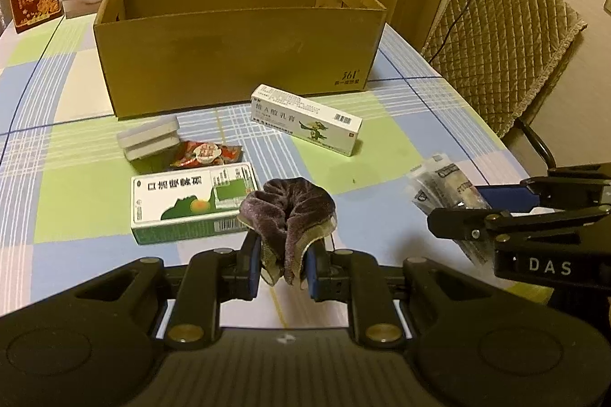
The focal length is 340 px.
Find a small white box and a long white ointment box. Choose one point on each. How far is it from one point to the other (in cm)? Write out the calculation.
Small white box: at (149, 139), depth ≈ 29.9 cm
Long white ointment box: at (305, 119), depth ≈ 36.2 cm
Difference across the image ≈ 15.1 cm
Depth difference = 36.2 − 29.9 = 6.3 cm
Distance = √(difference across the image² + depth difference²) = √(15.1² + 6.3²) = 16.4 cm
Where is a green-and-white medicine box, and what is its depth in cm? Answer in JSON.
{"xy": [190, 200], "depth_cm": 27.4}
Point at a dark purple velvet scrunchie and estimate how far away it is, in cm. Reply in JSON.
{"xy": [287, 207], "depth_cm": 14.5}
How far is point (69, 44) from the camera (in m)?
0.467
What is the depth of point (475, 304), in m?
0.063
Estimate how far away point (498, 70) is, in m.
0.767
